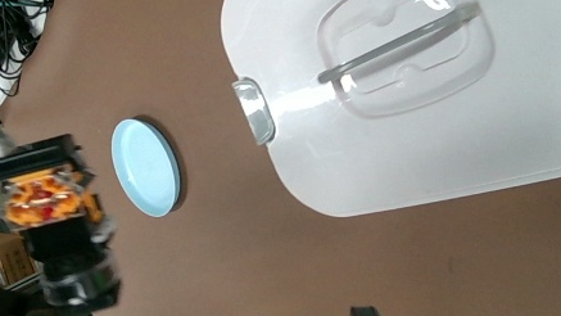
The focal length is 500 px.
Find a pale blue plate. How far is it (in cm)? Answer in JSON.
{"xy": [146, 167], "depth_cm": 91.4}
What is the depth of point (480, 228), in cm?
51.3
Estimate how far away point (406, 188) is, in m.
0.389
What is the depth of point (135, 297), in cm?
112.0
